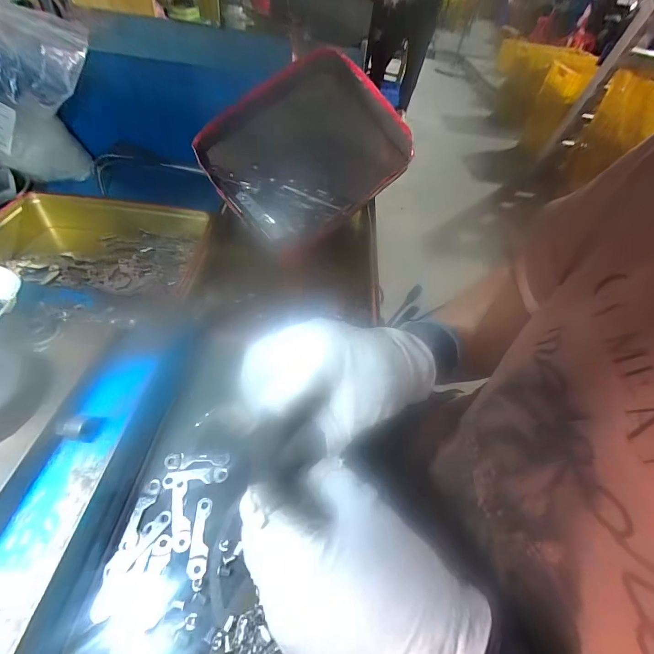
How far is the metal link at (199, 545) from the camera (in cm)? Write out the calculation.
Edges: (207, 498), (194, 581)
Real span ≈ 5.6 cm
Span in the image = √((207 − 194)² + (581 − 498)²) = 84 px
Focal length ≈ 350 px
Distance from the camera = focal length × real span ÷ span in the image = 350 × 5.6 ÷ 84 = 23.3 cm
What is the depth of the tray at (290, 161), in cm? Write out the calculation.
Edges: (230, 208), (378, 89)
Real span ≈ 28.1 cm
Span in the image = √((378 − 230)² + (208 − 89)²) = 190 px
Distance from the camera = focal length × real span ÷ span in the image = 350 × 28.1 ÷ 190 = 51.8 cm
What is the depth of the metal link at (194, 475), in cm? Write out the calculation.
Edges: (162, 482), (227, 473)
Real span ≈ 4.9 cm
Span in the image = √((227 − 162)² + (482 − 473)²) = 66 px
Distance from the camera = focal length × real span ÷ span in the image = 350 × 4.9 ÷ 66 = 26.0 cm
